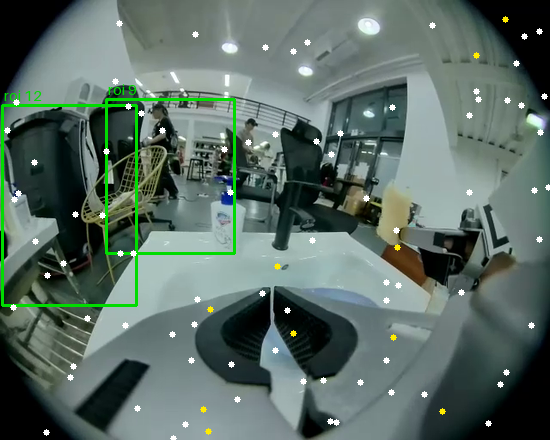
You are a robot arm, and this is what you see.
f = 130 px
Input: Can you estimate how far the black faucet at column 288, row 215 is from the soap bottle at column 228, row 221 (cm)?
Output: 14.0
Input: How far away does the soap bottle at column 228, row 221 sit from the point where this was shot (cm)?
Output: 24.4
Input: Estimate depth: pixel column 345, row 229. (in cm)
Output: 72.2
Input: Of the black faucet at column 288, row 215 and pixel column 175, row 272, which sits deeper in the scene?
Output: black faucet at column 288, row 215
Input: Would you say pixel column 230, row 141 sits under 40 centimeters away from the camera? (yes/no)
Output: no
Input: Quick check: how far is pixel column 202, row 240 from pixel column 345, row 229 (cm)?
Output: 73.9
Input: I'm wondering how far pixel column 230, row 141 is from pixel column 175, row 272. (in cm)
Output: 104.5
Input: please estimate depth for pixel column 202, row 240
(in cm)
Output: 30.4
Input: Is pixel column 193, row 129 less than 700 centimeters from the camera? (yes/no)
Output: yes
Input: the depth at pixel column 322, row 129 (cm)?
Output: 443.9
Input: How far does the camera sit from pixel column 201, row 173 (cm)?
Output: 394.2
